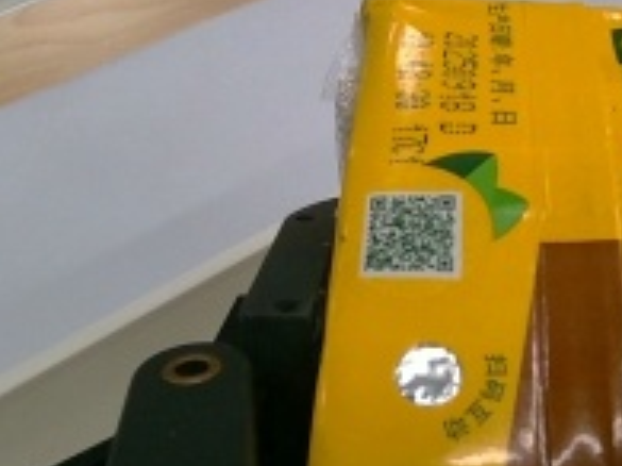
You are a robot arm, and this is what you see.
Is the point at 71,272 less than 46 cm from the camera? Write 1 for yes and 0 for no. 1
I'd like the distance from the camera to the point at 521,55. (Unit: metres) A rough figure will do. I'd estimate 0.09 m.
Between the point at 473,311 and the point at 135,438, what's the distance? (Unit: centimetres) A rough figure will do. They're about 4 cm apart.
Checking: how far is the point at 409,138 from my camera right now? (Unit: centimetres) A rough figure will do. The point at 409,138 sits about 9 cm away.
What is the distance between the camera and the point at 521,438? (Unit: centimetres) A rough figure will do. Looks like 7 cm.
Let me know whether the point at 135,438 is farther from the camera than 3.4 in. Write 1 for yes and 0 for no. 0
